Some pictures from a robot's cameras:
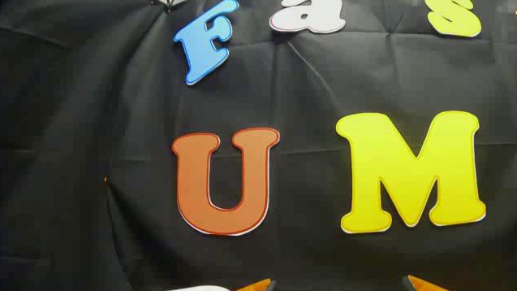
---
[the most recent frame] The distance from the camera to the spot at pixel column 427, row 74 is 0.530m.
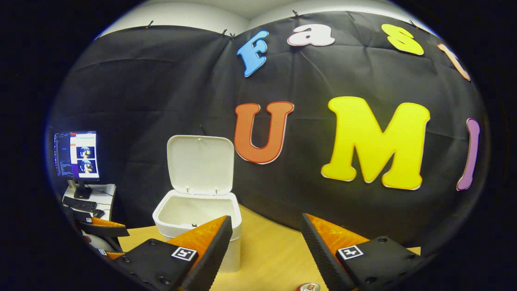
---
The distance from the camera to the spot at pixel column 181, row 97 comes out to 0.731m.
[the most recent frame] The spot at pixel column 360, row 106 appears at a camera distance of 0.359m.
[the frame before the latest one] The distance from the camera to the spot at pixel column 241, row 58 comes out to 0.719m.
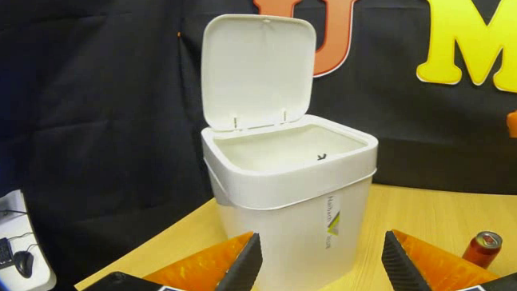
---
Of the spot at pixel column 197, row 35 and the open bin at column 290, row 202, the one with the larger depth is the spot at pixel column 197, row 35.
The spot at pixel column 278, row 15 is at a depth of 0.615m.
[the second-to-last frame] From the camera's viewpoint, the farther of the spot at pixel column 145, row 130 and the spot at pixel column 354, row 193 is the spot at pixel column 145, row 130.
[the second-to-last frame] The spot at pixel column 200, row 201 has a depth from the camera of 0.354m.
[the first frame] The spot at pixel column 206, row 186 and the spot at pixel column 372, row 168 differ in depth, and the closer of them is the spot at pixel column 372, row 168.
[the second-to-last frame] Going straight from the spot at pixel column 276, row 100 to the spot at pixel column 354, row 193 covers 0.478m.
